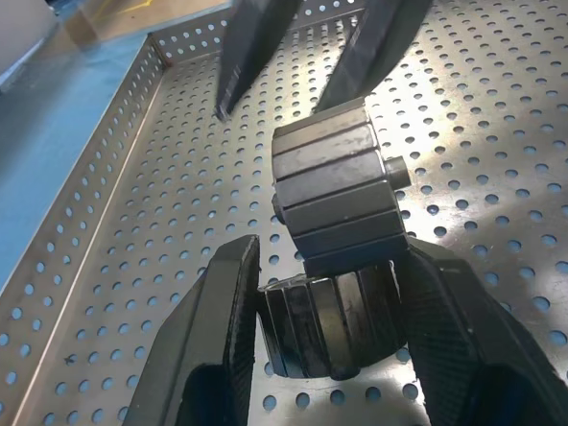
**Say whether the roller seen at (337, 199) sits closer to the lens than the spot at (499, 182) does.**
yes

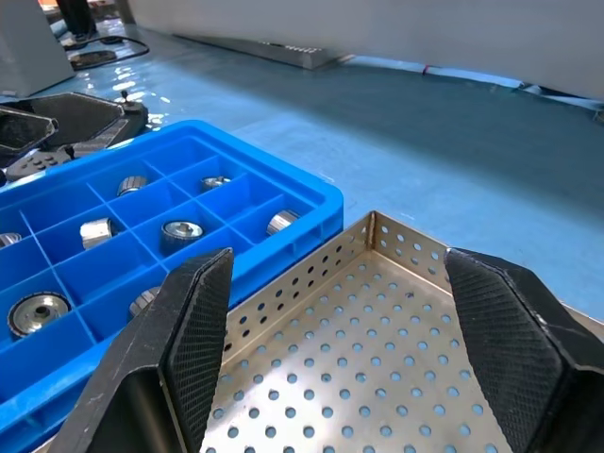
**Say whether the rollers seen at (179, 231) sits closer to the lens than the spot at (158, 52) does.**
yes

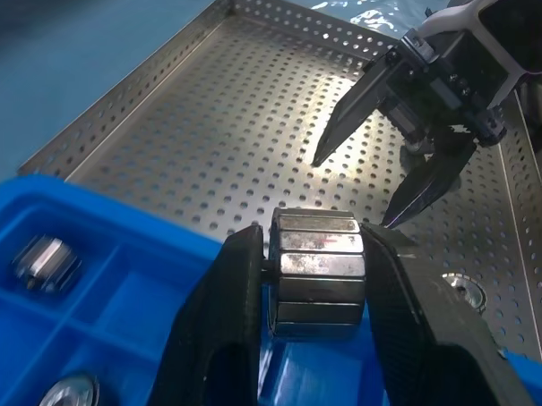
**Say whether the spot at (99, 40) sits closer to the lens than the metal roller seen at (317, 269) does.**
no

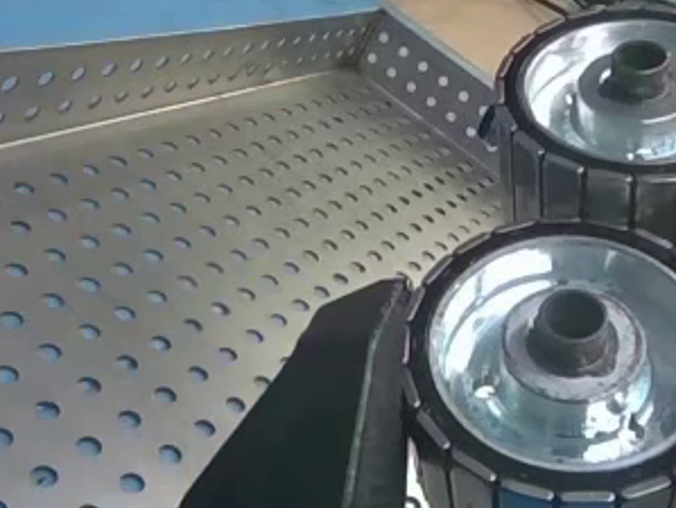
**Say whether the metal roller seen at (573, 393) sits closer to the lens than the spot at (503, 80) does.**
yes

